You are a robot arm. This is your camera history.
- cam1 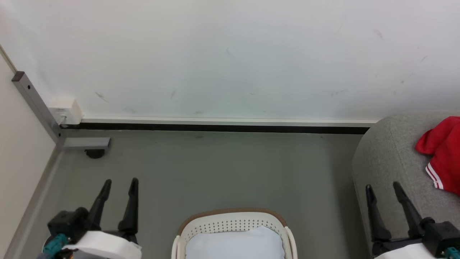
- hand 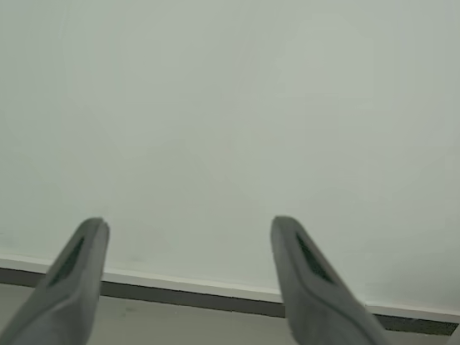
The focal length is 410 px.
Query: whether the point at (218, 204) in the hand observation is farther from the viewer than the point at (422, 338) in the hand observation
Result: no
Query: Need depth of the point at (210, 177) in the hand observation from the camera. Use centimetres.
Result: Measured from the camera, the point at (210, 177) in the hand observation is 71.0 cm away.
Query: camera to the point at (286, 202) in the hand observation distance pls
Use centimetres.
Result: The depth of the point at (286, 202) in the hand observation is 75.2 cm.
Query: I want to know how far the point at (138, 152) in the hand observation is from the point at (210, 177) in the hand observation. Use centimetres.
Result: Between the point at (138, 152) in the hand observation and the point at (210, 177) in the hand observation, the distance is 13.1 cm.
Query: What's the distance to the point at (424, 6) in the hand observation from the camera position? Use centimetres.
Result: The point at (424, 6) in the hand observation has a depth from the camera of 64.2 cm.
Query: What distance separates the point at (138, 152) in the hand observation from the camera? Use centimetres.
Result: The z-distance from the camera to the point at (138, 152) in the hand observation is 67.1 cm.
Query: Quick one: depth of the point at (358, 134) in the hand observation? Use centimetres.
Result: The z-distance from the camera to the point at (358, 134) in the hand observation is 71.6 cm.
